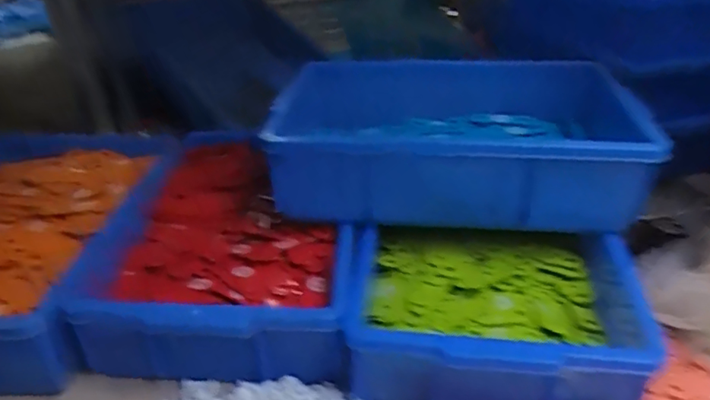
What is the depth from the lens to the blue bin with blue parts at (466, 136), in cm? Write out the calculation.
Edges: (260, 139), (672, 147)
Real size across the line of sight ≈ 44.9 cm
Apparent size = √((672 - 260)² + (147 - 139)²) = 412 px
Focal length ≈ 550 px
Distance from the camera = focal length × real size / apparent size = 550 × 44.9 / 412 = 59.9 cm
